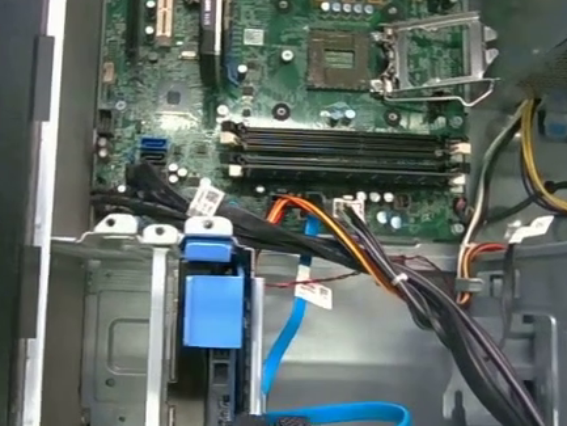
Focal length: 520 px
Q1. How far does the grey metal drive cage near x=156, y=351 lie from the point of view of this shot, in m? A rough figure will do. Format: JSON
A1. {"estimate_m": 0.19}

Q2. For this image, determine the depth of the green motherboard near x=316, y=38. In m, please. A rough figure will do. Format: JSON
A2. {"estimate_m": 0.36}

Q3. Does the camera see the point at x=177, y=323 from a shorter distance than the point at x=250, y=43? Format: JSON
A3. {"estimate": true}

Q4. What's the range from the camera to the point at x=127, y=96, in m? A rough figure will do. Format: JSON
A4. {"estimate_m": 0.34}

